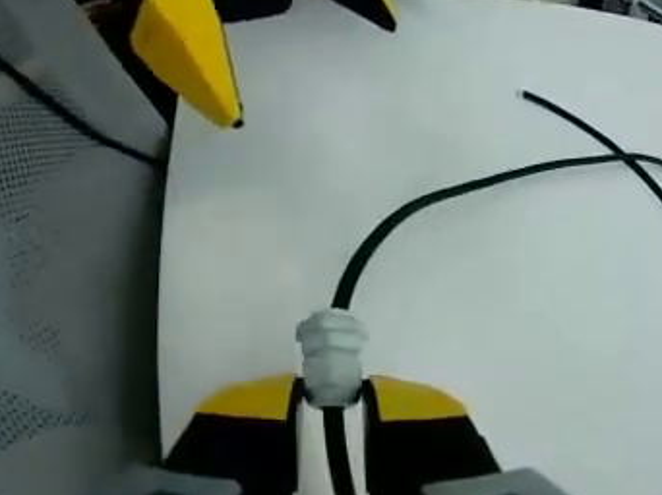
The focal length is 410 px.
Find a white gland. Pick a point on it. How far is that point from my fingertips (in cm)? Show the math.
Where the fingertips would meet: pixel (350, 383), depth ~ 12.5 cm
White gland: pixel (333, 354), depth ~ 12.1 cm
Forward = object depth - fingertip depth = 12.1 - 12.5 = -0.4 cm
Right of the fingertips ~ -0.5 cm
Down from the fingertips ~ -1.3 cm
Distance = sqrt(forward**2 + right**2 + down**2) = sqrt((-0.4)**2 + (-0.5)**2 + (-1.3)**2) = 1.4 cm
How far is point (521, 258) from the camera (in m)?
0.235
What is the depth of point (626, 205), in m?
0.268
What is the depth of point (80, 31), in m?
0.222
